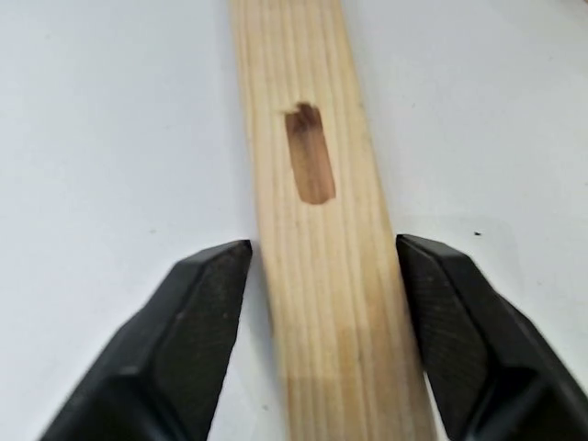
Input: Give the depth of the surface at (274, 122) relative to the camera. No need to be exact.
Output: 9 cm
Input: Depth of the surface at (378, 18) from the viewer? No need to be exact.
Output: 12 cm
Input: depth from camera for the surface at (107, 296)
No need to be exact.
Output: 10 cm
